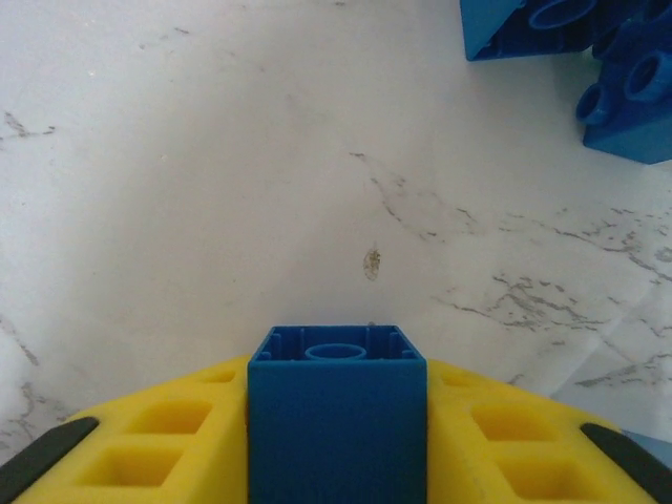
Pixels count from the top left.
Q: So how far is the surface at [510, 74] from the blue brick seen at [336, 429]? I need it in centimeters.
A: approx. 9.5 cm
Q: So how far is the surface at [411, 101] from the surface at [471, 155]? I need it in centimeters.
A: approx. 2.1 cm
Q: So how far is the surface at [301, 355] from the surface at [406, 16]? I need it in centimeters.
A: approx. 8.8 cm
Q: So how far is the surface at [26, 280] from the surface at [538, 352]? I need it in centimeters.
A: approx. 13.0 cm
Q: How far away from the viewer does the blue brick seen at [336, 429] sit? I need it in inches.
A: approx. 2.9 in
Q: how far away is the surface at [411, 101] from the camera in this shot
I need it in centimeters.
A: approx. 10.3 cm
